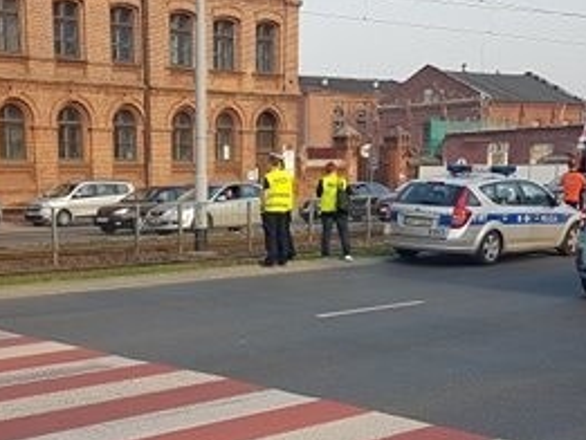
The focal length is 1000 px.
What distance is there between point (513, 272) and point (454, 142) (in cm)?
5630

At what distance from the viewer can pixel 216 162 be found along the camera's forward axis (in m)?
43.5

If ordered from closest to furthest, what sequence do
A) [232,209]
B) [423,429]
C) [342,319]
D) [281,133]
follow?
[423,429] < [342,319] < [232,209] < [281,133]

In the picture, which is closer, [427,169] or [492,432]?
[492,432]

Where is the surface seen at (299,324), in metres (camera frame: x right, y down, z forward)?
(0.07, 1.20, 11.49)

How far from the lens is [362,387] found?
8.15 metres

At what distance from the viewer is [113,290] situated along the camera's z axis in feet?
48.9

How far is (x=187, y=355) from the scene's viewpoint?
372 inches

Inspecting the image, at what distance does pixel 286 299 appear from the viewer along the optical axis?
1376cm

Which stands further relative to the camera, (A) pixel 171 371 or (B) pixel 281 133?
(B) pixel 281 133

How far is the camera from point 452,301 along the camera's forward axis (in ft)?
44.6

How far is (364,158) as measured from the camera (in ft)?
153

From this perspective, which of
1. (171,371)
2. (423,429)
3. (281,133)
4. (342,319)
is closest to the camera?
(423,429)

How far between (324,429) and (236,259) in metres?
12.2

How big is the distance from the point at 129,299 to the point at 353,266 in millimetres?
5863

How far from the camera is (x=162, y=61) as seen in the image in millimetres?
41337

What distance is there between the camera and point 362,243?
2327 centimetres

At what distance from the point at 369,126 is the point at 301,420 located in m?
71.6

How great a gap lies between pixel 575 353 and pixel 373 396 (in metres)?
2.95

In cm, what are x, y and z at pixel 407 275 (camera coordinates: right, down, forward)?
(190, 94, 1707)

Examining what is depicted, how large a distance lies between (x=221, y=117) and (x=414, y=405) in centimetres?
3703

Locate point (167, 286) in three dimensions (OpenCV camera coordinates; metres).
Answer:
(-1.97, 1.04, 15.55)

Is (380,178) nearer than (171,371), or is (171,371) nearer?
(171,371)
